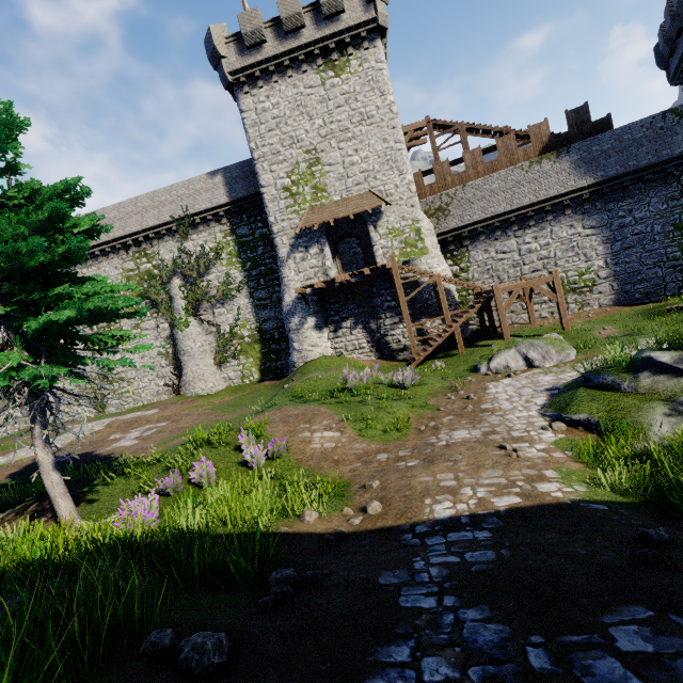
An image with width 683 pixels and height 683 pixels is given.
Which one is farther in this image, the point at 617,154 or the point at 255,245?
the point at 255,245

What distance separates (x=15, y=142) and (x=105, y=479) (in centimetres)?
913

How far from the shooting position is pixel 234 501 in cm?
552

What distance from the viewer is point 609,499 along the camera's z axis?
16.7 feet

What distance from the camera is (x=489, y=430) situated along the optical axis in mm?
8844

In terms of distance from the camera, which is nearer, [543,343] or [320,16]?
[543,343]

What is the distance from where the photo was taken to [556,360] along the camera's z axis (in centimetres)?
1362

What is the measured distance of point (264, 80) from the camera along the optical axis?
22109 millimetres

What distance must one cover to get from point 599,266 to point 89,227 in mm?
25580

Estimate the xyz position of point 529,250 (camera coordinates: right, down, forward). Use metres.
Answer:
(12.30, -5.96, 22.30)

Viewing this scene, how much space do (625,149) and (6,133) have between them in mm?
27136

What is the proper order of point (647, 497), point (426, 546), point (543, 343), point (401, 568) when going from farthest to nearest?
point (543, 343) > point (647, 497) > point (426, 546) > point (401, 568)

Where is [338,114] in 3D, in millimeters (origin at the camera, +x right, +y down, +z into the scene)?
(-170, -14454, 21766)

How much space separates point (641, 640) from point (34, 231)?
10.5 m

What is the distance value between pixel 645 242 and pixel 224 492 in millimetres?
25779

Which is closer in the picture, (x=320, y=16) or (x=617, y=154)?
(x=617, y=154)

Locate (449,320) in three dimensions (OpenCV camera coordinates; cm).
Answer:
(644, -124, 2030)

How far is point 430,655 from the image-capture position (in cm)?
233

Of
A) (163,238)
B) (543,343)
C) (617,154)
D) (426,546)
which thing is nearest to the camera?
(426,546)

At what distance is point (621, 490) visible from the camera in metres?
5.49

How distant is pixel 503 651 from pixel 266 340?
25.7 m

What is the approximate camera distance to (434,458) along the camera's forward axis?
25.2ft

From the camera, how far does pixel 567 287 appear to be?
861 inches
